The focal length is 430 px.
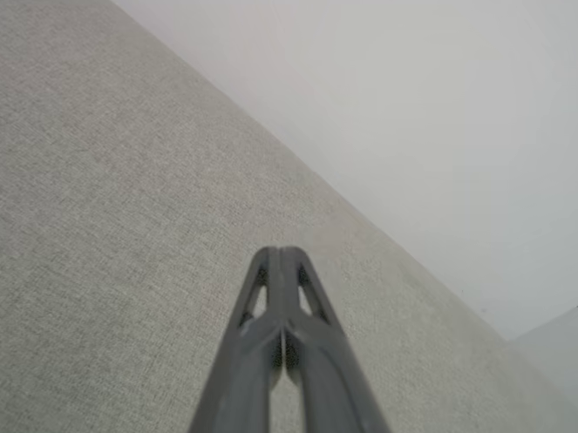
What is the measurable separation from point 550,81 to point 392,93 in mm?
214

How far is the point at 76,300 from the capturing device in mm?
194

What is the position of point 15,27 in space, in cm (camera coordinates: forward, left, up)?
(28.2, 18.8, 13.0)

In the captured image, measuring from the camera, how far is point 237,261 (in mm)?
278

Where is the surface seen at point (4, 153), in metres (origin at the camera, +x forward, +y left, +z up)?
(0.213, 0.144, 0.032)

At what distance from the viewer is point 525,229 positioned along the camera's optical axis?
0.736 m

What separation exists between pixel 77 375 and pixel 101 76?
221mm

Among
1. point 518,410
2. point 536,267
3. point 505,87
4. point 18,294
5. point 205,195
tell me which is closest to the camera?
point 18,294

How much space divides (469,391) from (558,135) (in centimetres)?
44.0

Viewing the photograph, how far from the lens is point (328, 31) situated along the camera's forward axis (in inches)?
22.54

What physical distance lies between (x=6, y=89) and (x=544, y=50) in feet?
2.010

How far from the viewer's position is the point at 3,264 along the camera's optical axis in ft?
0.597

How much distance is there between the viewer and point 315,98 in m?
0.628

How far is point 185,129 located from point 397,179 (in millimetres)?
442

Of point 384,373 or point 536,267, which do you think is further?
point 536,267

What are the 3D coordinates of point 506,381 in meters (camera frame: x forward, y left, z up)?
(0.464, -0.229, -0.174)

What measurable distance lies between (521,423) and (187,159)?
15.68 inches

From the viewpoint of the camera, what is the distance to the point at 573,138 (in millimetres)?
632

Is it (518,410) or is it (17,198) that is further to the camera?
(518,410)

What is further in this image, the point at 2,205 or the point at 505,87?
the point at 505,87

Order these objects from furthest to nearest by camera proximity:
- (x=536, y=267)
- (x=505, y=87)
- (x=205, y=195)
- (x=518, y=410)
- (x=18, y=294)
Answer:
(x=536, y=267) > (x=505, y=87) > (x=518, y=410) > (x=205, y=195) > (x=18, y=294)

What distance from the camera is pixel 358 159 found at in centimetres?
68.0

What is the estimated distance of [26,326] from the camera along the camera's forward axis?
0.175 m
